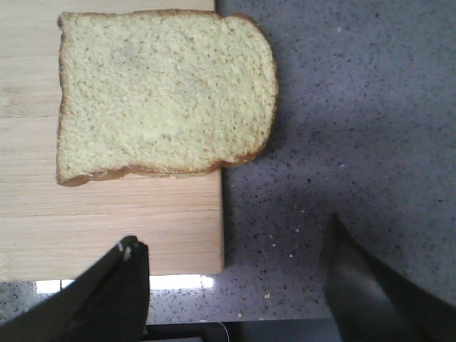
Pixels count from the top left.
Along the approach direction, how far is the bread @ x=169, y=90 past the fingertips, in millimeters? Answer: 131 mm
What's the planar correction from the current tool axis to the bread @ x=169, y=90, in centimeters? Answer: left: 4.0 cm / up: 3.5 cm
